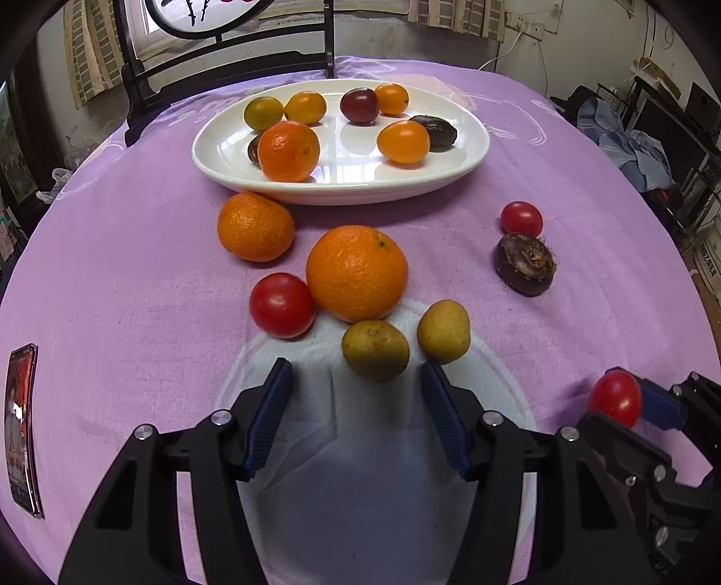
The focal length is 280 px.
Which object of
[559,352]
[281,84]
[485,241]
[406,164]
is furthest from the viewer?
[281,84]

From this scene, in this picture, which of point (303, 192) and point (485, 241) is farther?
point (485, 241)

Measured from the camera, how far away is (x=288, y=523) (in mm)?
85

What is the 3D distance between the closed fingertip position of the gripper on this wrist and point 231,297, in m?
0.077

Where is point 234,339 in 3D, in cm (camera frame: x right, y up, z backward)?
(-6.2, -2.2, -12.9)

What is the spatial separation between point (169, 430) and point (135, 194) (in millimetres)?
230

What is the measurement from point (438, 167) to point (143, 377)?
0.246 metres

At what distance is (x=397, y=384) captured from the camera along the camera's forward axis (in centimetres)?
12.0

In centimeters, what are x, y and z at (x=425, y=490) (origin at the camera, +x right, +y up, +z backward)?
(2.9, -8.2, -9.4)

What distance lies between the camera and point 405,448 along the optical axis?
0.342 feet

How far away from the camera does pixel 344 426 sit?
0.359 feet

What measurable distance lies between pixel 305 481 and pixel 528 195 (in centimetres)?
25.7

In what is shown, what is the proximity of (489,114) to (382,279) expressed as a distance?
324mm

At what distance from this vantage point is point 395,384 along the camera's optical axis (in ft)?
0.393

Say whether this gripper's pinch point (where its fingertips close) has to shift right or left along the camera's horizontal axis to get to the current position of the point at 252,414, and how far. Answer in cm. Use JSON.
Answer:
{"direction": "left", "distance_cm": 3.2}

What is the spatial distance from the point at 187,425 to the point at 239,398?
2.07 inches

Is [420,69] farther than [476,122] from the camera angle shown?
Yes

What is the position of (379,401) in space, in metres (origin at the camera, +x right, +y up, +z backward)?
(0.010, -0.046, -0.115)

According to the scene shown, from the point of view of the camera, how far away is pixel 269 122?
217 millimetres

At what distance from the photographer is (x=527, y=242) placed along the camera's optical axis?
142 mm

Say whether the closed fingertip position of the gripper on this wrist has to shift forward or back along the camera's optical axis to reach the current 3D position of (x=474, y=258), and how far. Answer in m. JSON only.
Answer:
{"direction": "forward", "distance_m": 0.026}

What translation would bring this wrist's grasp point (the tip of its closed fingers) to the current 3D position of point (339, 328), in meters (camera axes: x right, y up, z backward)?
(-0.008, 0.019, -0.003)

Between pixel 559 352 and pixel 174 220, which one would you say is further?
pixel 174 220

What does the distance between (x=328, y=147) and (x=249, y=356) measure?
18.0 cm

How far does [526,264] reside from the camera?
13.4 cm

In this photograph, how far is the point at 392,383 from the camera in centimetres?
12.0

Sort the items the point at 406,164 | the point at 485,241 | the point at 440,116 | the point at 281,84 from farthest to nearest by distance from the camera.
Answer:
the point at 281,84, the point at 440,116, the point at 406,164, the point at 485,241
